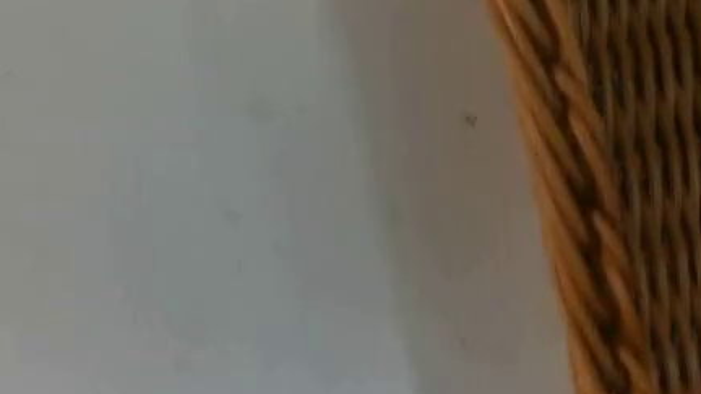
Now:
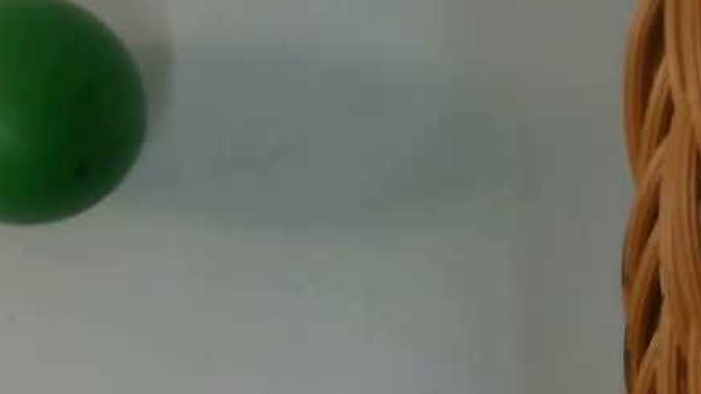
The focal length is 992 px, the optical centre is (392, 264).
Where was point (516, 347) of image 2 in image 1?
out of view
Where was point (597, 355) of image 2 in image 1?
out of view
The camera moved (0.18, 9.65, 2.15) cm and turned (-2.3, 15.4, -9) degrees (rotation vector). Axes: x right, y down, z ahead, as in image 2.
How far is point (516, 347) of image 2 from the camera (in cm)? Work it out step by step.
Same point in image 1: out of view, so can't triangulate
Depth ≈ 27.9 cm
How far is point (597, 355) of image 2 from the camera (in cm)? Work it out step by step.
Same point in image 1: out of view, so can't triangulate
Depth ≈ 29.3 cm
